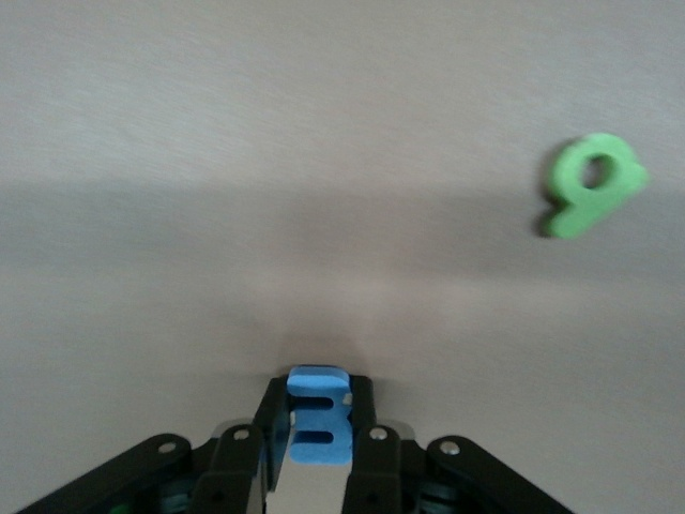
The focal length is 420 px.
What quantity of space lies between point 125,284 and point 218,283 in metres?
0.036

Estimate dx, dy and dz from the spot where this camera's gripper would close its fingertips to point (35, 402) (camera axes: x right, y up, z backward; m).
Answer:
(-0.116, 0.005, -0.003)

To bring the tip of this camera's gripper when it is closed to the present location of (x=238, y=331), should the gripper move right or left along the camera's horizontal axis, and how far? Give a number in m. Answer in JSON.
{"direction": "left", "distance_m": 0.030}

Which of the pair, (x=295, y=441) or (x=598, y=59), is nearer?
(x=598, y=59)

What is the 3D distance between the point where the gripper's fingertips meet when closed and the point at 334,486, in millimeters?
29

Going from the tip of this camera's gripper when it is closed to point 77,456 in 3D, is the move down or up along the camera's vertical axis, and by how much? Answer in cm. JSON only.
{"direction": "down", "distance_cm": 1.9}

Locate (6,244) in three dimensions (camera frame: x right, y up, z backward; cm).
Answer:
(-12.8, 0.6, -15.5)

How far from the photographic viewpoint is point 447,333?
0.495ft

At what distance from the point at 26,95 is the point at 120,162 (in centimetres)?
3.9

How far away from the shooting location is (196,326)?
156 mm

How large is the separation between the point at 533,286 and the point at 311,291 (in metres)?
0.079

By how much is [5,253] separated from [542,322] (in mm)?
201

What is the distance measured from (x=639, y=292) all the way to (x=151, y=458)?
0.162 meters

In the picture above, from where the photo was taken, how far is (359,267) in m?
0.148

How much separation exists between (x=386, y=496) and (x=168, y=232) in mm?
114

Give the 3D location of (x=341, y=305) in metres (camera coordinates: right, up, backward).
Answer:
(-0.001, -0.016, -0.151)

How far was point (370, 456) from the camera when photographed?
0.107 meters

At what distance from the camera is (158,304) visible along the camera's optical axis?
156 mm

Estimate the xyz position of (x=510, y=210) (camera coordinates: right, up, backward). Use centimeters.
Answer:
(5.6, 1.7, -14.1)

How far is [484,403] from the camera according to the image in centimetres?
15.5

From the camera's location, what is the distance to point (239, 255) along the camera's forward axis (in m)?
0.150

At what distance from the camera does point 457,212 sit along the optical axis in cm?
14.2

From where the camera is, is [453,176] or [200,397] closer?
[453,176]

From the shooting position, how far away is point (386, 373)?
155 mm

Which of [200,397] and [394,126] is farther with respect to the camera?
[200,397]
